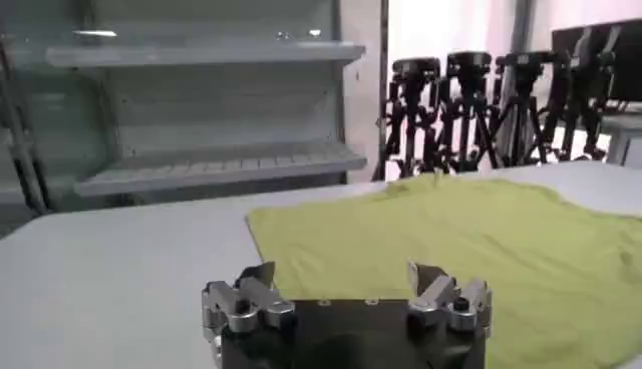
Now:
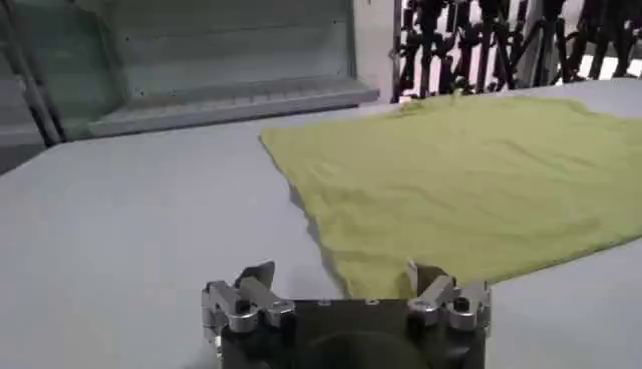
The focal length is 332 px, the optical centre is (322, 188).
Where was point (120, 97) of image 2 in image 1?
[111, 155]
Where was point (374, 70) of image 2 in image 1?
[362, 136]
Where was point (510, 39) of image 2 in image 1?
[488, 111]
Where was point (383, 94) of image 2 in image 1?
[370, 161]
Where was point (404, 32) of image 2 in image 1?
[390, 103]
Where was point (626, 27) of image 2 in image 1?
[590, 105]
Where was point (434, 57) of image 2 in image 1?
[419, 128]
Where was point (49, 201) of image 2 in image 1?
[18, 292]
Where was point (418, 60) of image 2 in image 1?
[404, 130]
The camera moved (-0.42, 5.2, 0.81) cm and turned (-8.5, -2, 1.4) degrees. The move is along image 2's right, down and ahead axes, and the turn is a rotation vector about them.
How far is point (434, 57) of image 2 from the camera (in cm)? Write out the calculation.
Same point in image 1: (419, 128)
Lens distortion: small
With the camera's turn undone = (419, 128) rotated by (8.5, 2, -1.4) degrees = (434, 72)
Parallax in y = 72 - 57 = 15 px
Pixels from centre = 72 - 188 = -116 px
Depth = (focal length · move down - pixels from centre · move ahead) / parallax = (332 · 5.2 - (-116) · 0.81) / 15 = (1726.4 - (-93.96)) / 15 = 1820.36 / 15 = 121.4 cm
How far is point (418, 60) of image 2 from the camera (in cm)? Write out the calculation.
Same point in image 1: (404, 130)
Lens distortion: small
With the camera's turn undone = (404, 130) rotated by (8.5, 2, -1.4) degrees = (418, 74)
Parallax in y = 74 - 60 = 14 px
Pixels from centre = 74 - 188 = -114 px
Depth = (focal length · move down - pixels from centre · move ahead) / parallax = (332 · 5.2 - (-114) · 0.81) / 14 = (1726.4 - (-92.34)) / 14 = 1818.74 / 14 = 129.9 cm
